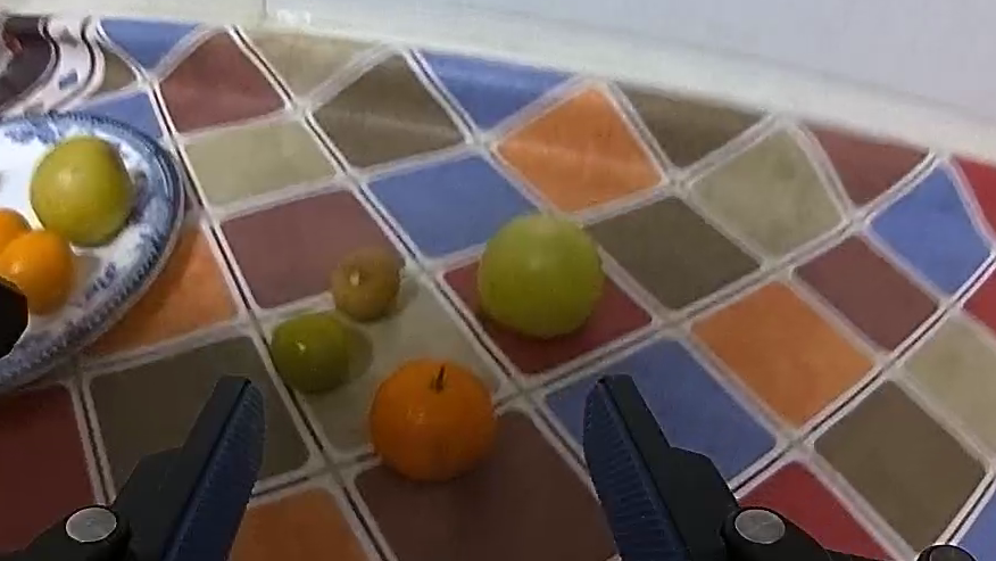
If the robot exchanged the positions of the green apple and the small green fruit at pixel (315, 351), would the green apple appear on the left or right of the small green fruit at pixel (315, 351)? right
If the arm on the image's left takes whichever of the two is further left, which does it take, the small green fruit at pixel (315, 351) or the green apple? the green apple
